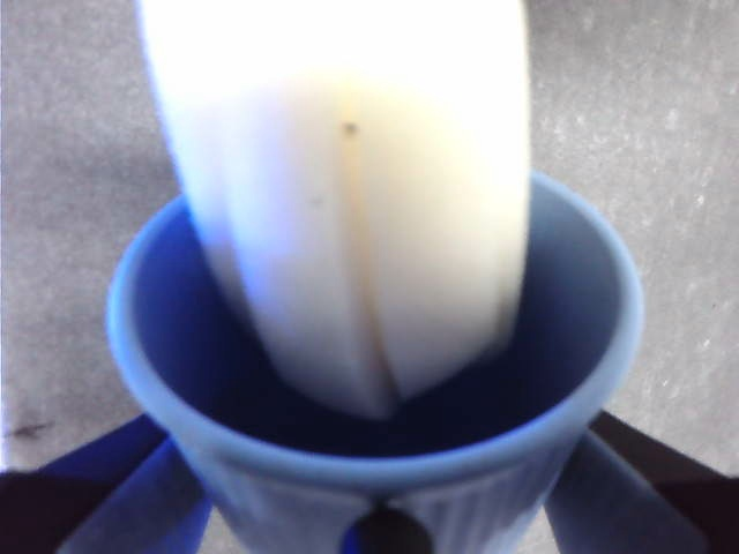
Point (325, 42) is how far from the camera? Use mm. 67
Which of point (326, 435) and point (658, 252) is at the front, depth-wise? point (326, 435)
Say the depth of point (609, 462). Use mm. 79
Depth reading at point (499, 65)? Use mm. 149
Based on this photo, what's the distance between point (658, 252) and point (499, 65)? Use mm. 269
